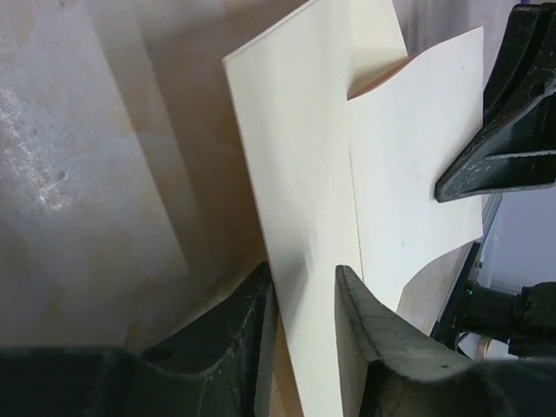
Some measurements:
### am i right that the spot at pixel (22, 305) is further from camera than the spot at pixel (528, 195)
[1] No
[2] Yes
[1]

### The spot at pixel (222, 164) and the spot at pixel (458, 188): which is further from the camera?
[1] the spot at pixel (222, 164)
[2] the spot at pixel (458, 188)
[2]

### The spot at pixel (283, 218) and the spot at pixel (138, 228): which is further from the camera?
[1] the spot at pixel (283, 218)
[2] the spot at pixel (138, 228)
[1]

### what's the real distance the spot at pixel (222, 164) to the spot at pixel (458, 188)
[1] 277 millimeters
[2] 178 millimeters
[2]

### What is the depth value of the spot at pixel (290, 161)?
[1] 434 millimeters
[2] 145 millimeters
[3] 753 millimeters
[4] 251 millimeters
[2]

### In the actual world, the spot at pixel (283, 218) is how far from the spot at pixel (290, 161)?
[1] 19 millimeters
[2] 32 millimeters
[1]

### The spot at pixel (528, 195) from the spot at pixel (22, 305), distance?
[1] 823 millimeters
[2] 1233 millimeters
[1]

